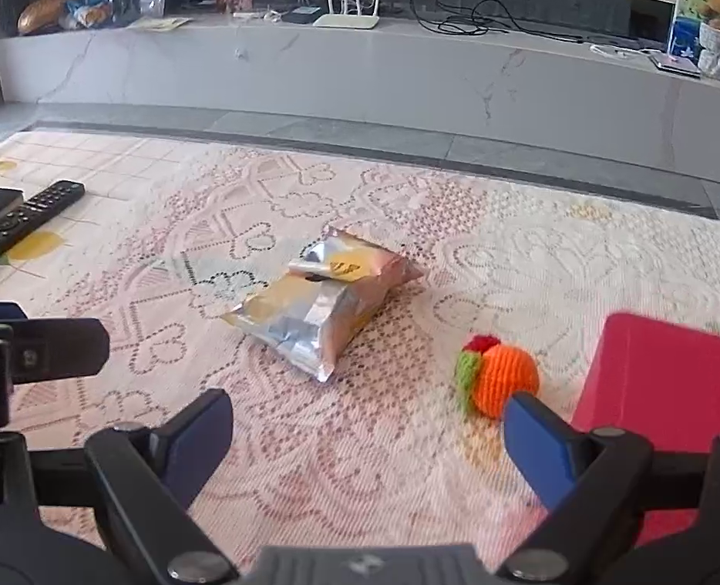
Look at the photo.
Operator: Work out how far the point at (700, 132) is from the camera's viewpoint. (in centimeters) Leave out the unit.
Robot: 143.0
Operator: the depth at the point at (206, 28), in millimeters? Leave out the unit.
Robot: 1720
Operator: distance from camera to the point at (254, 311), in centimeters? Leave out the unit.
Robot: 33.9
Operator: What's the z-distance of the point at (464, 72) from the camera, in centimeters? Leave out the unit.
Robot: 157.2
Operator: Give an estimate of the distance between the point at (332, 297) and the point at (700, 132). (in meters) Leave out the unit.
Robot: 1.563
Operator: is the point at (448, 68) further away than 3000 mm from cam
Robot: no
